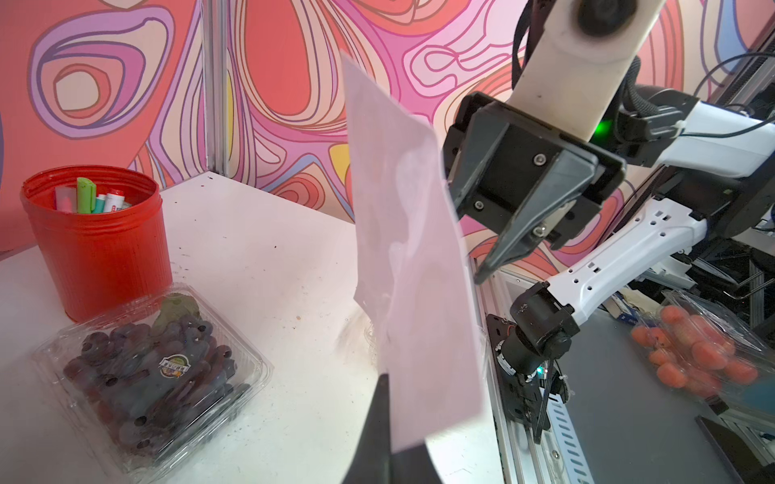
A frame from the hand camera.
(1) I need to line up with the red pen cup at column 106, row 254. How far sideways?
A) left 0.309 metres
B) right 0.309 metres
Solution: A
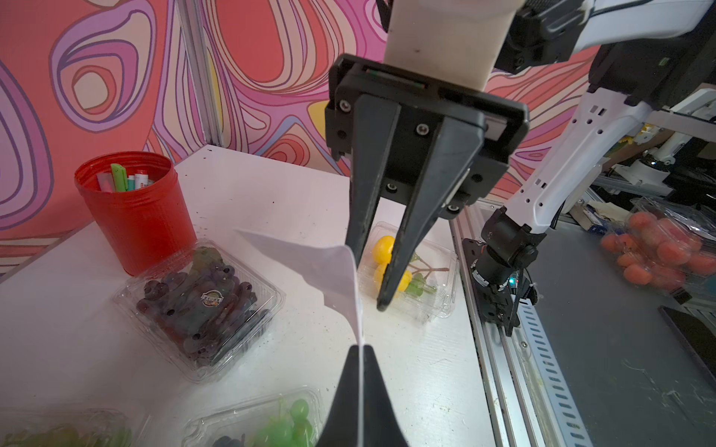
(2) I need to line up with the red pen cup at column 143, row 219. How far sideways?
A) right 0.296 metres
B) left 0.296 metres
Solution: B
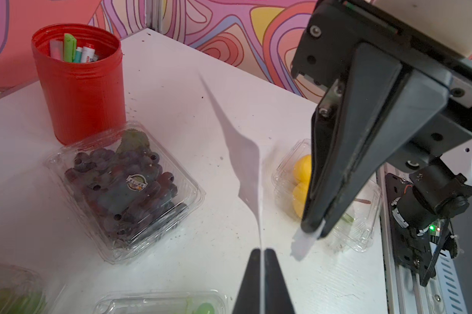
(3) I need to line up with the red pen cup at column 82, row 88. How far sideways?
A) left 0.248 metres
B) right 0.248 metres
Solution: A
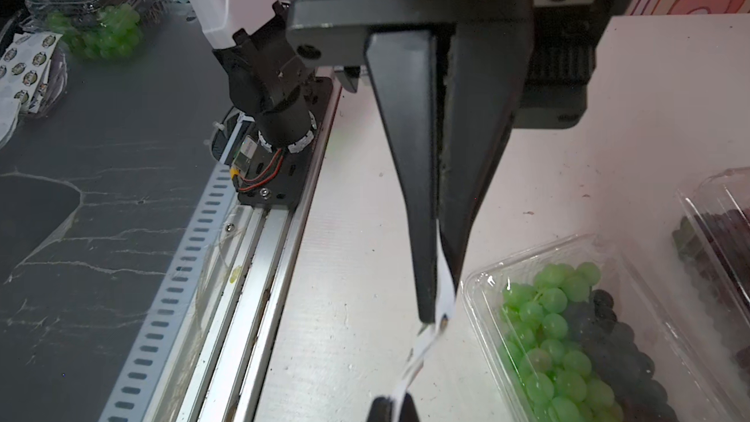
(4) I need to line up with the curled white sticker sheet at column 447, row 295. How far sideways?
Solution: right 0.015 metres
